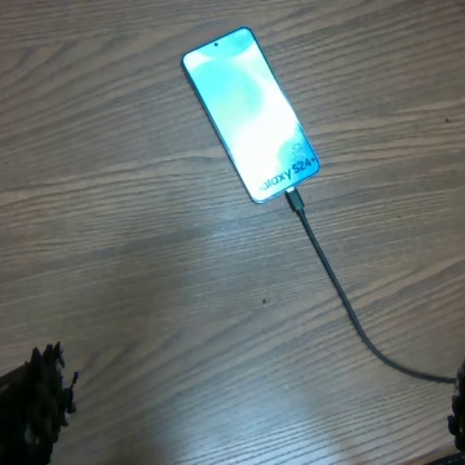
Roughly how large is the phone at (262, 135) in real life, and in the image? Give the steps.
Actual span ≈ 15.7 cm
Edge pixels: (213, 41), (289, 187)
Span in the image = √((289 - 213)² + (187 - 41)²) = 165 px
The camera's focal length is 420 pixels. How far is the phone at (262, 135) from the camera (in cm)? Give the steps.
Depth = focal length × actual span / span in the image = 420 × 15.7 / 165 = 40.0 cm
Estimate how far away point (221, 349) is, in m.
0.41
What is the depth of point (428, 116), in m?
0.44
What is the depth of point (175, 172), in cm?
40.0
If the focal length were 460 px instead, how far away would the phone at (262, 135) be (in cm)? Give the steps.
Depth = focal length × actual span / span in the image = 460 × 15.7 / 165 = 43.8 cm
